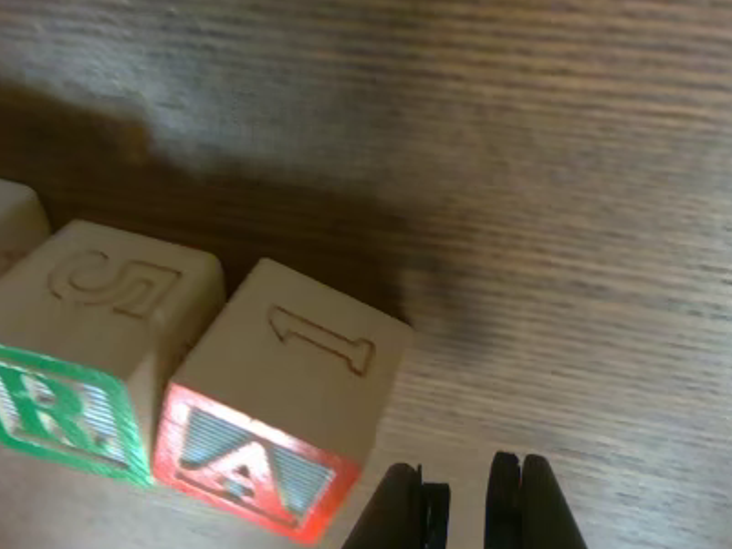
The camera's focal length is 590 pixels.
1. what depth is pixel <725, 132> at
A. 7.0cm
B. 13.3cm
A.
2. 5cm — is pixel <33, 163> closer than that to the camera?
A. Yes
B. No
B.
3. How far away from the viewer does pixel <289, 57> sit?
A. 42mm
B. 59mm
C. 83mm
C.
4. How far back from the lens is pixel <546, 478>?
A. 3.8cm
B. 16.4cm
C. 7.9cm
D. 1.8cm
C.
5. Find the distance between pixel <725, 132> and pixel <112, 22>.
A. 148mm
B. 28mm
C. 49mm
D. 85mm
D.
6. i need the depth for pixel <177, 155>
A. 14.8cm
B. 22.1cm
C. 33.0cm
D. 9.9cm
D.
